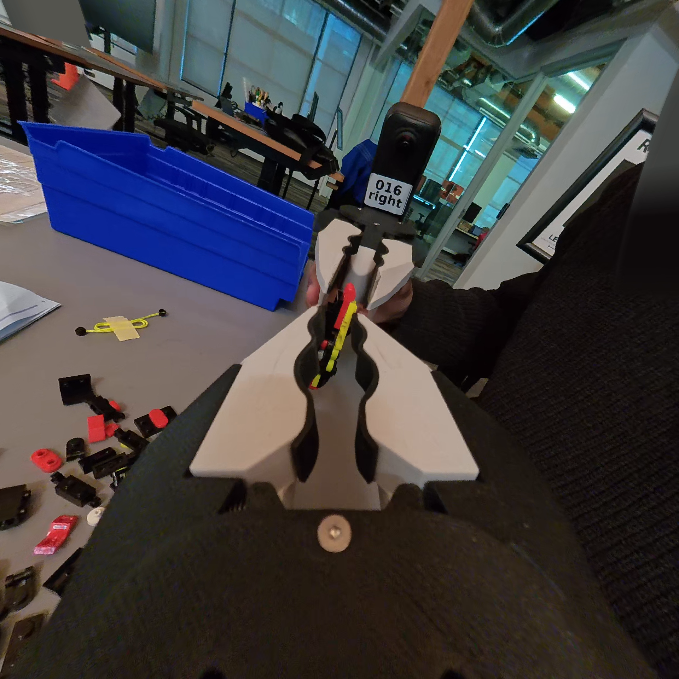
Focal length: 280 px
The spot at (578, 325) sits 23 centimeters from the camera.
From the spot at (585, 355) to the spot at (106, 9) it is 636 centimeters.
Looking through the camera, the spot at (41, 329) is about 22 centimeters away.
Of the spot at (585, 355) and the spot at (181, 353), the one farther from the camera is the spot at (181, 353).
